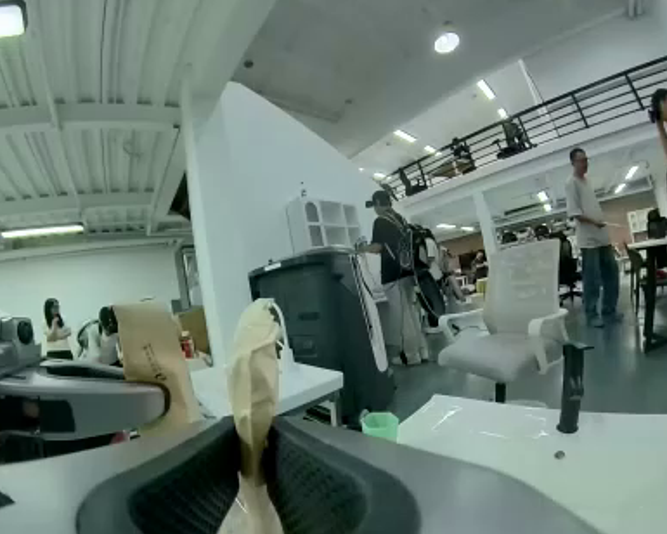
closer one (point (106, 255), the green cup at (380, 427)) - the green cup at (380, 427)
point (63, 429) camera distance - 0.08 m
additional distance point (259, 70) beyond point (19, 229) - 2.74 m
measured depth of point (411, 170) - 6.99 m
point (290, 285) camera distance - 1.46 m
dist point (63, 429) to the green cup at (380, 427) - 0.52 m
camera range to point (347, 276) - 1.51 m
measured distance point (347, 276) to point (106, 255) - 4.04 m
